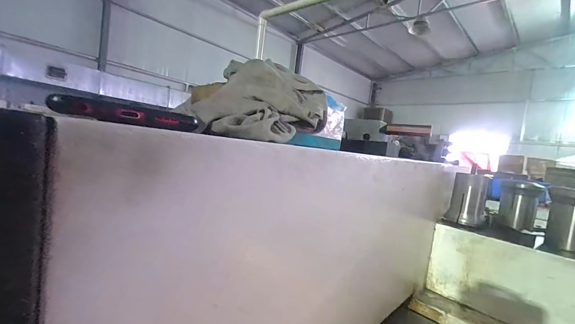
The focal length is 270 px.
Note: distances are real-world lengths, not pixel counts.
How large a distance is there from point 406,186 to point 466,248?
0.722 feet

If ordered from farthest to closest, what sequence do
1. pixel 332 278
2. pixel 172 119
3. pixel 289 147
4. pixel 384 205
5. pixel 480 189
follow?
pixel 480 189 > pixel 384 205 > pixel 332 278 > pixel 289 147 > pixel 172 119

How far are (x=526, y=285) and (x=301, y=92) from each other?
1.512 feet

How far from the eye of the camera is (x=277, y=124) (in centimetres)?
21.9

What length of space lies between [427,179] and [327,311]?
275mm

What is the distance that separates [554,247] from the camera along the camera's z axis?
44.9cm

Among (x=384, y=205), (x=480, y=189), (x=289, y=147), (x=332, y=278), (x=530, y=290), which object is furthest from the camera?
(x=480, y=189)

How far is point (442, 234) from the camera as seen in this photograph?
1.639 feet

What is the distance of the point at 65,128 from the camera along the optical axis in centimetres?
9.5

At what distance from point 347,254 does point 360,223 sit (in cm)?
3.6

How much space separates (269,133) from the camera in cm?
19.1

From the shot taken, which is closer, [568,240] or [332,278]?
[332,278]

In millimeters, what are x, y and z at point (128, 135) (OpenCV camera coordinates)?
(-67, -11, 113)

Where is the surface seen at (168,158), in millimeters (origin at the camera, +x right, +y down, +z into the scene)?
(-57, -2, 128)

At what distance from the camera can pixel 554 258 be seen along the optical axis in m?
0.40

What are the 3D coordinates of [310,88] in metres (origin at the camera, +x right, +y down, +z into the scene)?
(0.024, -0.078, 0.284)

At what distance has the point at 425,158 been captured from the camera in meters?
0.66

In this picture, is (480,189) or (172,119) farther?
(480,189)

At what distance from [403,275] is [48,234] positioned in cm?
44.3

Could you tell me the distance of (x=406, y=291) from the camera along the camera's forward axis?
17.07 inches

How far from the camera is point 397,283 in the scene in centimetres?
39.4

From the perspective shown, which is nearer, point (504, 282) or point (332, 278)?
point (332, 278)

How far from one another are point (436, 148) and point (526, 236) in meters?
0.27
